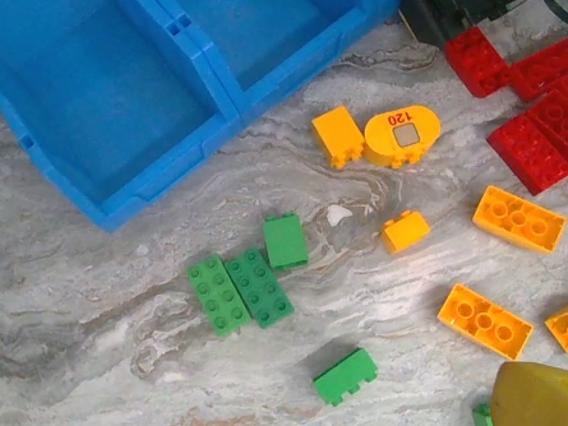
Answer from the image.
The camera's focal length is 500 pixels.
**Question:** Is the orange-yellow brick at (469, 311) within the 30 centimeters mark from the gripper's fingertips when measured in a straight line?
[A] No [B] Yes
**Answer:** A

**Question:** Looking across the image horizontally, which side of the yellow brick at (504, 216) are the gripper fingers on?
[A] right [B] left
**Answer:** B

**Question:** Moving the gripper 60 centimeters ahead, are its fingertips left short of the yellow brick at (504, 216)?
[A] Yes [B] No
**Answer:** B

**Question:** which way does the yellow brick at (504, 216) move in the image to get to the orange-yellow brick at (469, 311), up or down?
[A] up [B] down
**Answer:** B

